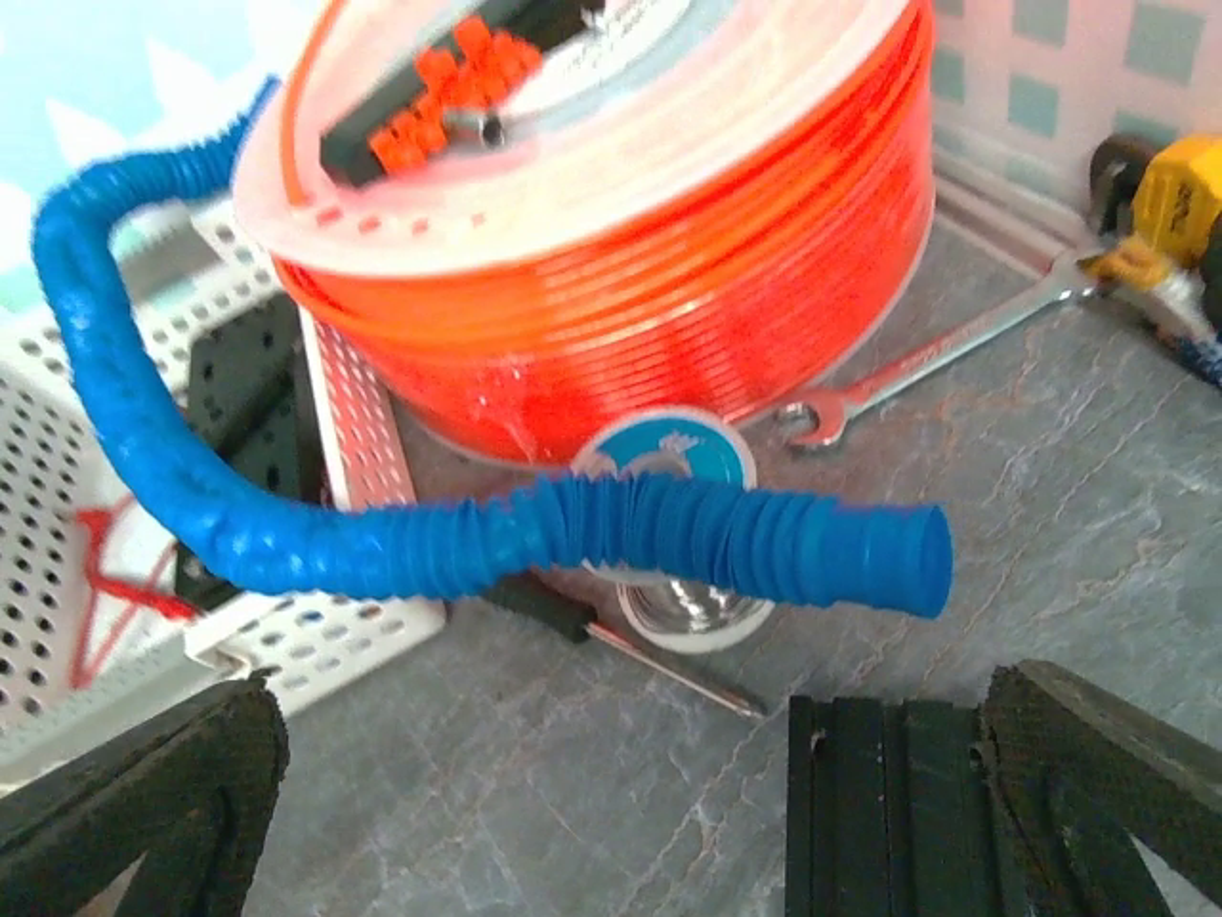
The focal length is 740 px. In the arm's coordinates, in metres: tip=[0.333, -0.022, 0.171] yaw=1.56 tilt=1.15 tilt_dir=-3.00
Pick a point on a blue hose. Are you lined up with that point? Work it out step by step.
Blue hose: at (480, 526)
Where the gripper would land, going straight down: (785, 875)
Offset right in the image ~ -0.058 m
Offset up in the image ~ 0.073 m
Image right, in the arm's axes = (cos(yaw), sin(yaw)) = (cos(1.56), sin(1.56)) = (0.011, 1.000)
Image up, in the arm's axes = (-sin(yaw), cos(yaw)) = (-1.000, 0.011)
Move = offset right * image right + offset up * image up = -0.058 * (0.011, 1.000) + 0.073 * (-1.000, 0.011) = (-0.074, -0.057) m
Target = tip + move = (0.333, -0.022) + (-0.074, -0.057) = (0.259, -0.079) m
Length of the move = sqrt((-0.074)**2 + (-0.057)**2) = 0.093 m
Lined up (within 0.02 m)? 0.093 >= 0.02, so no
